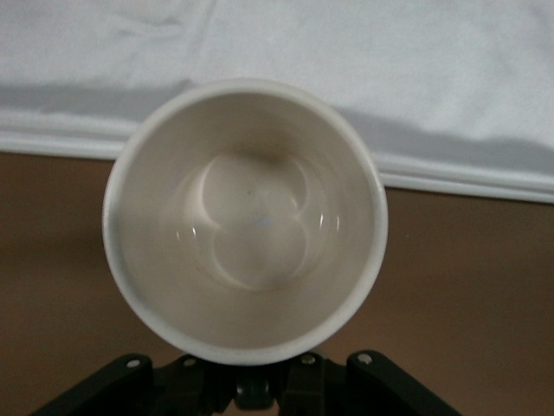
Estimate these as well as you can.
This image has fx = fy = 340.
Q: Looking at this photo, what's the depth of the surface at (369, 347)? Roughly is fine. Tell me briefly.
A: Somewhere near 11 inches.
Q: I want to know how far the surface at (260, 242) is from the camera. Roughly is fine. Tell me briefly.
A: 7 inches or so.
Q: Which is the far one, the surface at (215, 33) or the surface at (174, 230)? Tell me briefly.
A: Probably the surface at (215, 33).
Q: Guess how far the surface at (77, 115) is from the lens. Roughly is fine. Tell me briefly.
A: Looks like 10 inches.
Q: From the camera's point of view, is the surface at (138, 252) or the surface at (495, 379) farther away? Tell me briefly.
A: That's the surface at (495, 379).
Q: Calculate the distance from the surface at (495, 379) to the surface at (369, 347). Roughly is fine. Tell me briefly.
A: Roughly 4 inches.
